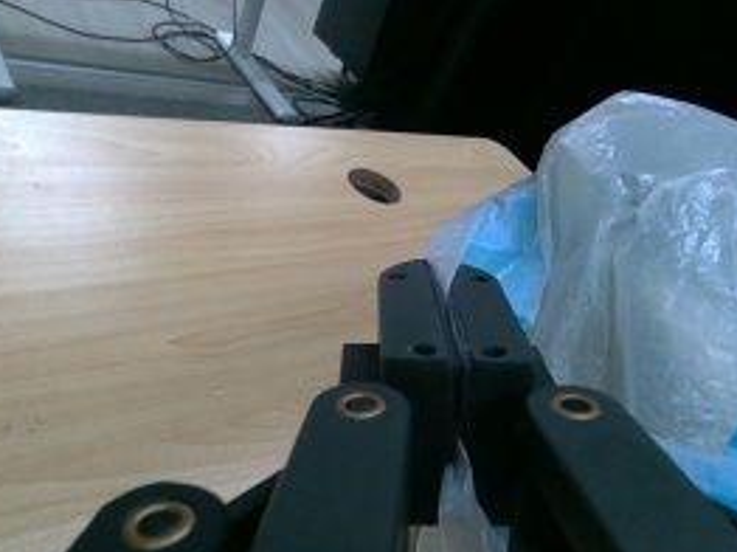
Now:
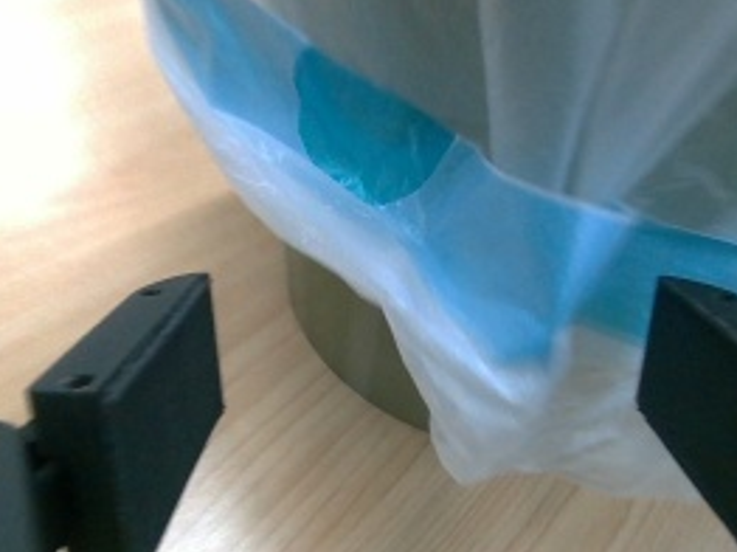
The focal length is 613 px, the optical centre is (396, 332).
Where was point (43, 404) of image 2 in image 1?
on the gripper
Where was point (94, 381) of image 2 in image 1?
on the gripper
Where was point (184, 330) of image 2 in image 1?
on the gripper
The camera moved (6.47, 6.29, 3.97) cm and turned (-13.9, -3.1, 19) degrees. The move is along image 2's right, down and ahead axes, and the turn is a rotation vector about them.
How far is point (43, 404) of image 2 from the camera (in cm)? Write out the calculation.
Same point in image 1: it moves with the camera, so can't triangulate
Depth: about 7.0 cm
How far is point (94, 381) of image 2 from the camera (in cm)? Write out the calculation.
Same point in image 1: it moves with the camera, so can't triangulate
Depth: about 7.2 cm
